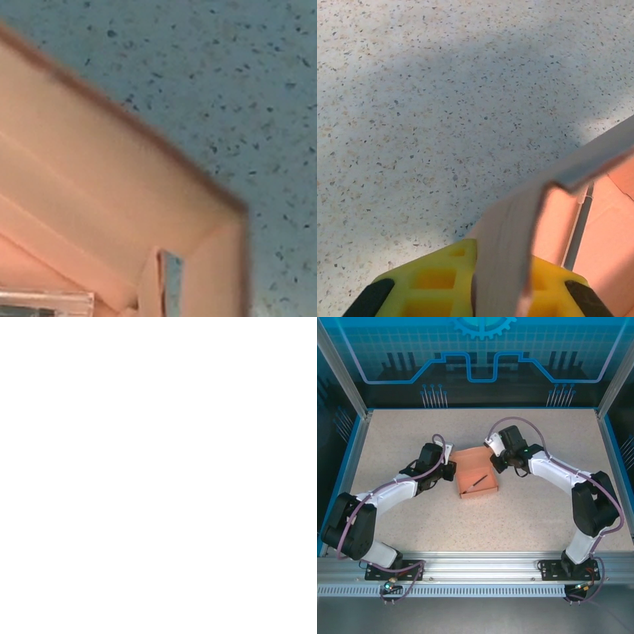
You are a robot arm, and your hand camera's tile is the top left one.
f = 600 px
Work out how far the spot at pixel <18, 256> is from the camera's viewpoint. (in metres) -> 0.202 m.
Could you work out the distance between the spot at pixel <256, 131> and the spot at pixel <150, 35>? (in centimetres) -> 5.5 cm.
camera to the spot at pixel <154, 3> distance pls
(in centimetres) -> 23.4 cm.
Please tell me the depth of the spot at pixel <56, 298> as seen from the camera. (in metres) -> 0.199 m.
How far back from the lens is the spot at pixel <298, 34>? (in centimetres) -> 23.6 cm.
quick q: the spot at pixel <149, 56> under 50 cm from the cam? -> Yep.
